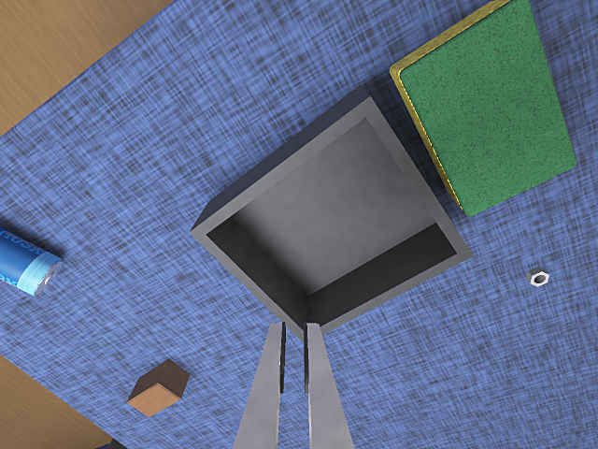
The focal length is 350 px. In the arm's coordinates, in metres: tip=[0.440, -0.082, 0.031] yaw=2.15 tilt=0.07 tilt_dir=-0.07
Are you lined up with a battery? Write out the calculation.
Battery: pixel (26, 264)
Going straight down, the gripper lands at: (302, 209)
Gap right in the image ≈ -0.205 m
Gap up in the image ≈ -0.041 m
Image right, in the arm's axes = (cos(yaw), sin(yaw)) = (cos(2.15), sin(2.15)) = (-0.547, 0.837)
Image up, in the arm's axes = (-sin(yaw), cos(yaw)) = (-0.837, -0.547)
Move = gap right × image right + gap up × image up = -0.205 × (-0.547, 0.837) + (-0.041) × (-0.837, -0.547) = (0.146, -0.149) m
Goal = tip + move = (0.440, -0.082) + (0.146, -0.149) = (0.586, -0.231) m
Distance to move = √(0.146² + (-0.149)²) = 0.209 m
Lined up (within 0.02 m)? 0.209 ≥ 0.02, so no
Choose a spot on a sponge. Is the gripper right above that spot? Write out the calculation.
Sponge: pixel (487, 106)
Going straight down, the gripper lands at: (302, 209)
Gap right in the image ≈ 0.099 m
Gap up in the image ≈ 0.081 m
Image right, in the arm's axes = (cos(yaw), sin(yaw)) = (cos(2.15), sin(2.15)) = (-0.547, 0.837)
Image up, in the arm's axes = (-sin(yaw), cos(yaw)) = (-0.837, -0.547)
Move = gap right × image right + gap up × image up = 0.099 × (-0.547, 0.837) + 0.081 × (-0.837, -0.547) = (-0.122, 0.039) m
Goal = tip + move = (0.440, -0.082) + (-0.122, 0.039) = (0.318, -0.043) m
Distance to move = √((-0.122)² + 0.039²) = 0.128 m
Lined up (within 0.02 m)? 0.128 ≥ 0.02, so no
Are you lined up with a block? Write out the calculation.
Block: pixel (159, 388)
Going straight down, the gripper lands at: (302, 209)
Gap right in the image ≈ -0.126 m
Gap up in the image ≈ -0.173 m
Image right, in the arm's axes = (cos(yaw), sin(yaw)) = (cos(2.15), sin(2.15)) = (-0.547, 0.837)
Image up, in the arm's axes = (-sin(yaw), cos(yaw)) = (-0.837, -0.547)
Move = gap right × image right + gap up × image up = -0.126 × (-0.547, 0.837) + (-0.173) × (-0.837, -0.547) = (0.214, -0.011) m
Goal = tip + move = (0.440, -0.082) + (0.214, -0.011) = (0.654, -0.093) m
Distance to move = √(0.214² + (-0.011)²) = 0.214 m
Lined up (within 0.02 m)? 0.214 ≥ 0.02, so no
